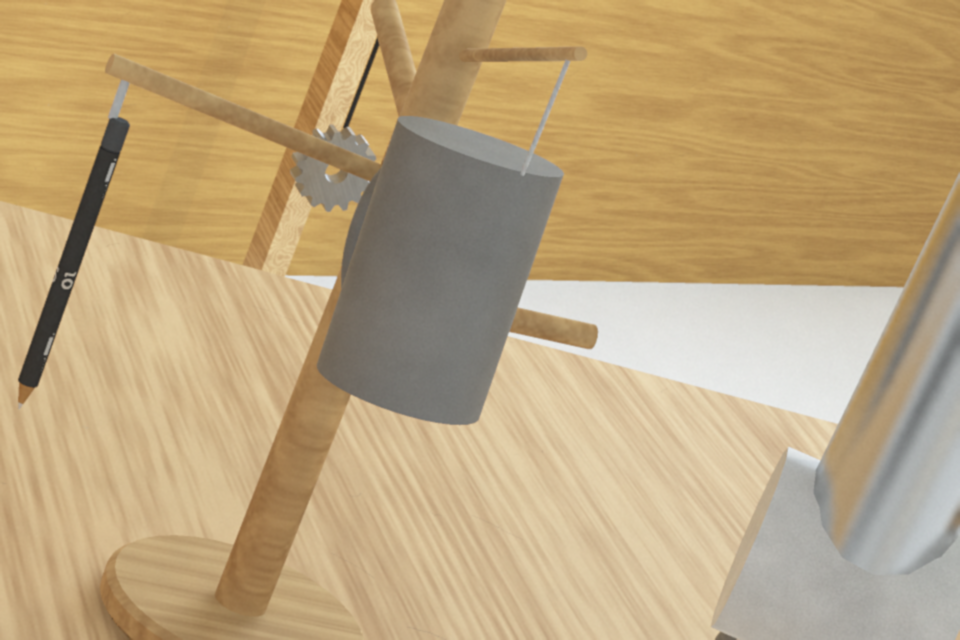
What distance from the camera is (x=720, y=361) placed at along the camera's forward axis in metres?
5.146

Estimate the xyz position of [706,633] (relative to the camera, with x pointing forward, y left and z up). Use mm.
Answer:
(1289, -114, -157)

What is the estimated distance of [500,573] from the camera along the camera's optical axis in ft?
4.138

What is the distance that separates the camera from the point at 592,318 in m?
5.087

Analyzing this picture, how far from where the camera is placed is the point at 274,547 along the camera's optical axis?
1070mm

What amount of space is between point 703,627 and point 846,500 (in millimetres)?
373

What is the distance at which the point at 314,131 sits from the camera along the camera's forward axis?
1104mm

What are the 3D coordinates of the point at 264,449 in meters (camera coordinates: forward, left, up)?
(1.294, 0.108, -0.065)

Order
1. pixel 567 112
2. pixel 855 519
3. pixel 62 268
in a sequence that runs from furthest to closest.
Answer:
pixel 567 112 > pixel 62 268 > pixel 855 519

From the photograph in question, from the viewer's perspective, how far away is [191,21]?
413.4 cm

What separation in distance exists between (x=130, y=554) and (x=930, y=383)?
14.54 inches

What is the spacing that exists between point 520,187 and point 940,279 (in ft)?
0.505

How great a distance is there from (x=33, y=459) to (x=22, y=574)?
0.388 feet

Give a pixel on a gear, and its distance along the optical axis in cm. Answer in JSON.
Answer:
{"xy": [335, 184], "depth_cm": 110.8}

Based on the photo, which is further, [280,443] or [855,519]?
[280,443]

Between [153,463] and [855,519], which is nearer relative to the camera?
[855,519]

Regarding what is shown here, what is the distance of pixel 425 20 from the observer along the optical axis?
4550 mm

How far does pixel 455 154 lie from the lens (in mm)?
924
